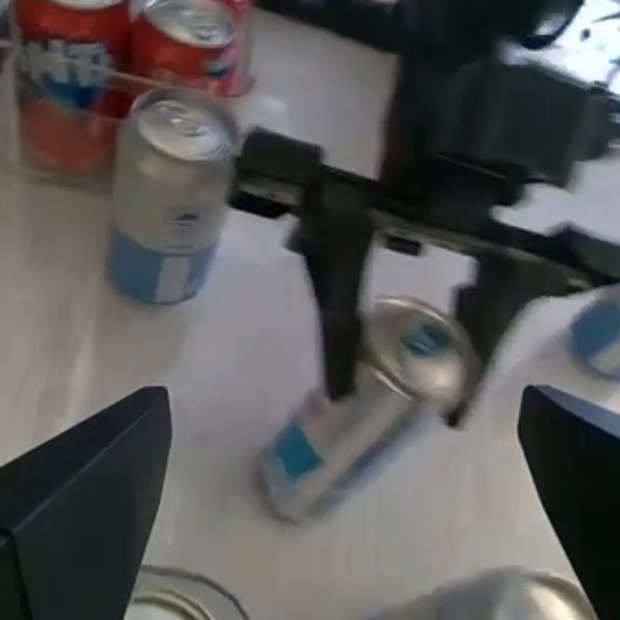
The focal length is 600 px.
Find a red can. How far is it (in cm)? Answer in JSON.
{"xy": [70, 15], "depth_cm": 32.0}
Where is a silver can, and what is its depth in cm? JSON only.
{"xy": [516, 602], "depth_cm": 20.9}
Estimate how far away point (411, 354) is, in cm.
23.6
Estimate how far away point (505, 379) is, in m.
0.438
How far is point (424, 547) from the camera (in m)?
0.343
